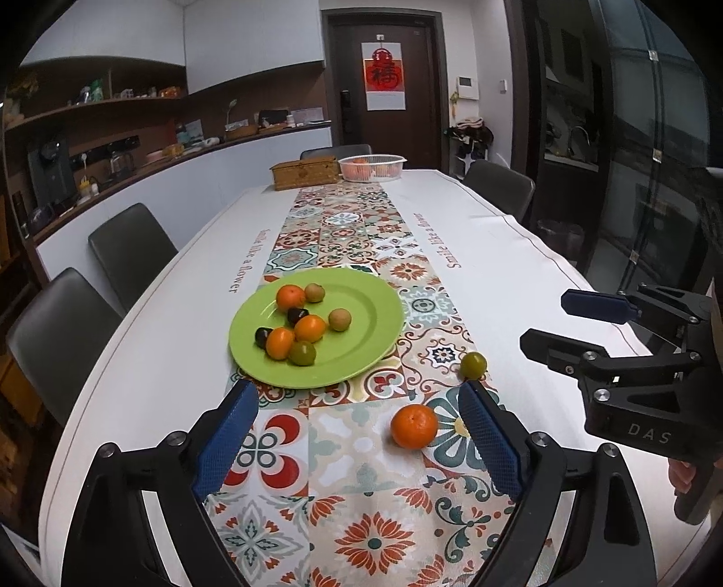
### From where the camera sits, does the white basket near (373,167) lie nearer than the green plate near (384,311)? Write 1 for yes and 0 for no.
0

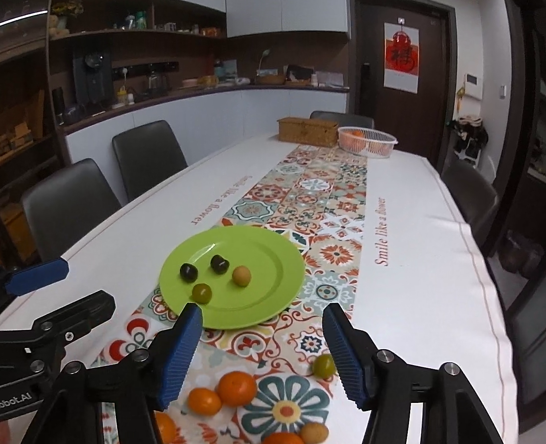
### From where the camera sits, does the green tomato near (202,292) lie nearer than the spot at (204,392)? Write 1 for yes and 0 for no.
0

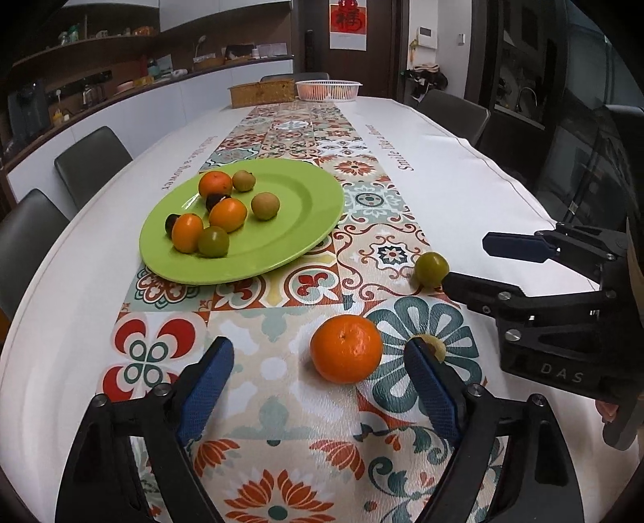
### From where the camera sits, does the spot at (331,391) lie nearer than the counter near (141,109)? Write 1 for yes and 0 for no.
1

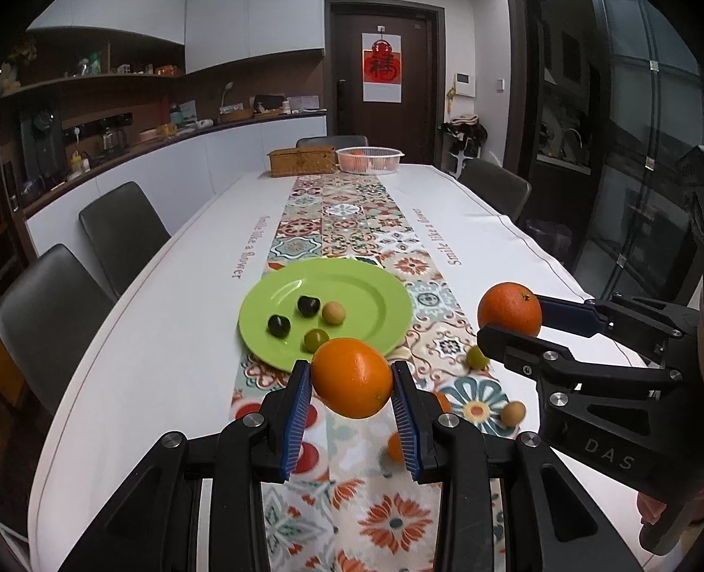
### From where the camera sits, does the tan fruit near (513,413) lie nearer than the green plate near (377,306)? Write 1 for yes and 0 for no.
1

